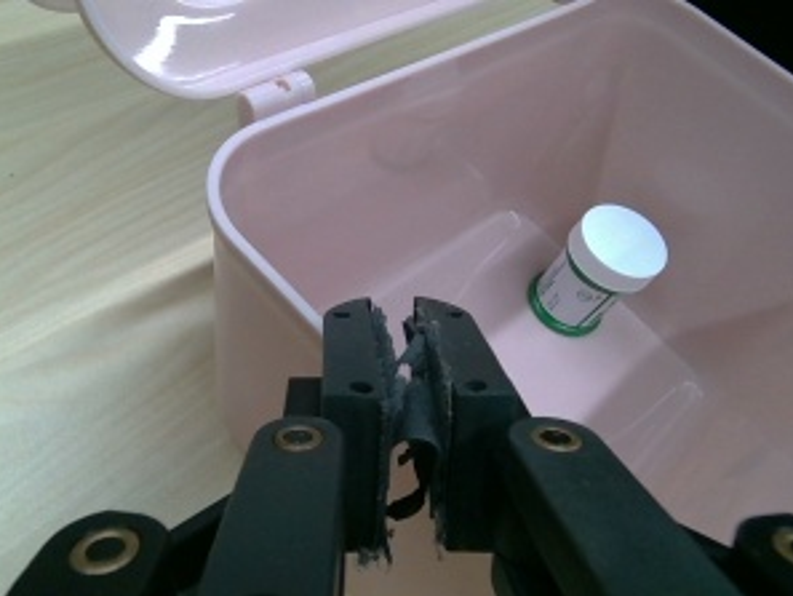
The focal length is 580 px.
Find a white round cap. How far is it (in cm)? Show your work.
Location: (618, 247)
Opposite edges: (584, 216), (647, 278)
Apparent size = √((647 - 584)² + (278 - 216)²) = 88 px
Real size ≈ 3.7 cm
Depth = focal length × real size / apparent size = 580 × 3.7 / 88 = 24.4 cm
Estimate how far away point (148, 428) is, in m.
0.224
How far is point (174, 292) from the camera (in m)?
0.257
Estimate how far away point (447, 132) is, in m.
0.212
